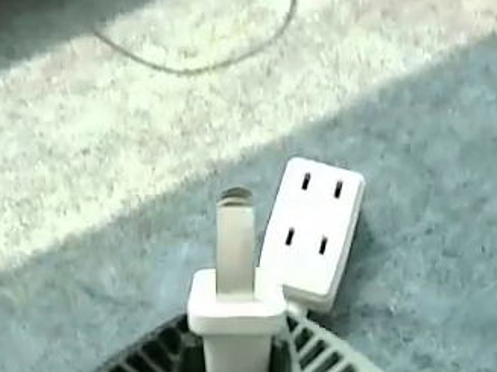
the white rectangular outlet socket measured width: 0.030 m
closest to lens, the white two-prong plug or the white rectangular outlet socket: the white two-prong plug
length of the white rectangular outlet socket: 0.050 m
